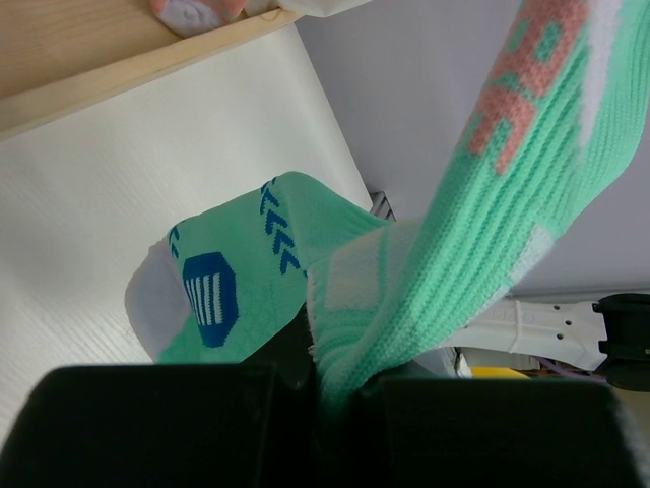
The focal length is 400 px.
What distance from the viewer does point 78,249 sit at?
0.306 m

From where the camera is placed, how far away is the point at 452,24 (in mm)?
568

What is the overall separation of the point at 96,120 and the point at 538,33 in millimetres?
360

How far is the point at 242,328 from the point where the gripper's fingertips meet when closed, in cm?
3.7

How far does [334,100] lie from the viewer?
0.699m

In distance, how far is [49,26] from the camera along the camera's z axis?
0.305 m

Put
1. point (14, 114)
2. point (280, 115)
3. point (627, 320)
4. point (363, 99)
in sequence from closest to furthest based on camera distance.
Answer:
point (14, 114) → point (627, 320) → point (280, 115) → point (363, 99)

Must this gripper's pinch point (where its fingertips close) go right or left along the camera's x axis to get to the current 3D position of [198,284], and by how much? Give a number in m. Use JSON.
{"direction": "left", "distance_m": 0.056}

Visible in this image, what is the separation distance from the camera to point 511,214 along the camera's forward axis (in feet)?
0.221

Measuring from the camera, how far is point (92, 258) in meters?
0.315

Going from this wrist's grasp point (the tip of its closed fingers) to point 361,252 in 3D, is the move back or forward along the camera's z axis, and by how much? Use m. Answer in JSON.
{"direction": "back", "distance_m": 0.047}

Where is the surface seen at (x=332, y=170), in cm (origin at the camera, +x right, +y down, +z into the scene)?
(0.4, -12.0, 64.1)

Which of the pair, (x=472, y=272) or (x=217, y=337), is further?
(x=217, y=337)

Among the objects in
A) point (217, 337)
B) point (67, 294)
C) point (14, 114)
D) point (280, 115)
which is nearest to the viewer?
point (217, 337)

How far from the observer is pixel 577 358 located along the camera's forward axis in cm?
43.0

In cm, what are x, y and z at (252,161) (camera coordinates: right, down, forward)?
(-9.5, -10.2, 48.5)

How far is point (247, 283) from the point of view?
15.3cm

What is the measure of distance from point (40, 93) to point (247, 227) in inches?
7.87

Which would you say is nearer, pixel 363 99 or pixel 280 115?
pixel 280 115

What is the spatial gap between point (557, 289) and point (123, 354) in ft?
2.455

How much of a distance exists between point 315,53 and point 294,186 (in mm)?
585

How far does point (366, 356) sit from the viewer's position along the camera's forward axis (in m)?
0.068

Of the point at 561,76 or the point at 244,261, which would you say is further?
the point at 244,261

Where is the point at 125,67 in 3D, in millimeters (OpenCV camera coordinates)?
(-159, -137, 305)

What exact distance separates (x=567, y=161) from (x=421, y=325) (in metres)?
0.039

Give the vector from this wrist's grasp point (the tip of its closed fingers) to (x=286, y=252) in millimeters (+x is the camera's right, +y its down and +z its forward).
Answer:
(-17, -16, -5)

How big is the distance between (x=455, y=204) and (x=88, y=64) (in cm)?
37.2
